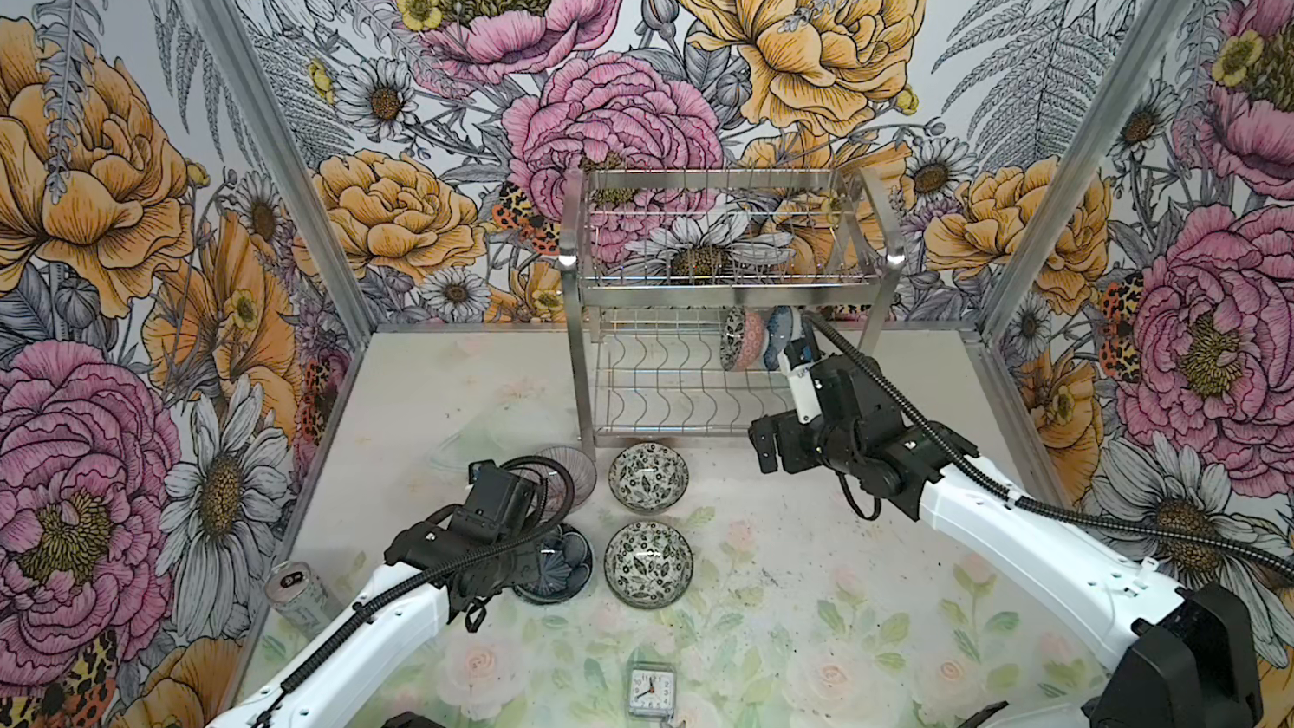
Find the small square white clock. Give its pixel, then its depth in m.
(653, 683), 0.813 m
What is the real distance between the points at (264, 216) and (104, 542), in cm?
49.3
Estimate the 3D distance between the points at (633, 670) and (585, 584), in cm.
12.1
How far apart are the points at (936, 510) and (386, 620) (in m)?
0.456
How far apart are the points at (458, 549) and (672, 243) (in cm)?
70.9
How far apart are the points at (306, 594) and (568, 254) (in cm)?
49.5
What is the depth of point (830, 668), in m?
0.851
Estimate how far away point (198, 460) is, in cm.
81.4
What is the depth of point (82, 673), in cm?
64.8
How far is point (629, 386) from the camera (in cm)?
108.7
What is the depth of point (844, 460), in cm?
66.0
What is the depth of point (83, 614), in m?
0.648
